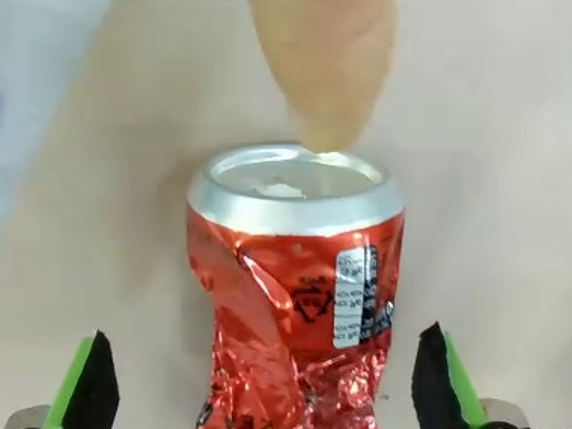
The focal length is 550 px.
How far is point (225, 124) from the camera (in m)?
0.15
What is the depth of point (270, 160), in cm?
14.2
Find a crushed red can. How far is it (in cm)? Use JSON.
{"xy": [297, 333], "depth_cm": 11.6}
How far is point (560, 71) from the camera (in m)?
0.15
